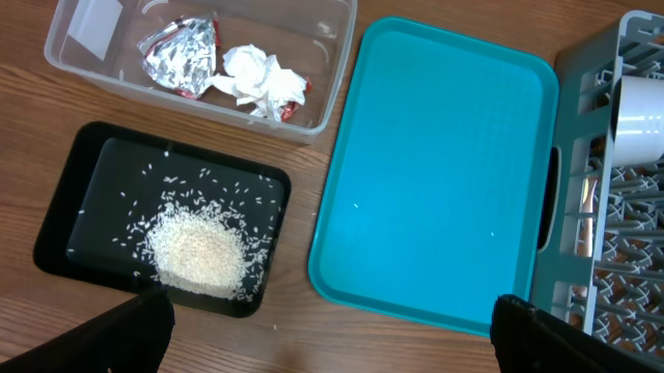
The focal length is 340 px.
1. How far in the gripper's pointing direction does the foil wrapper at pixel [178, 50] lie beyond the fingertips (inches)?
Something like 15.6 inches.
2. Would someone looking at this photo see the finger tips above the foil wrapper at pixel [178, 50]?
No.
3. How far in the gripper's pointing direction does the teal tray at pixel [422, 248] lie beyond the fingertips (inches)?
Something like 12.3 inches.
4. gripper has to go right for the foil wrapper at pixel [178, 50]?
No
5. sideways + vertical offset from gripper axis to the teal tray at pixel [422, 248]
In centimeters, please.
Move 12.3 centimeters to the right and 20.8 centimeters down.
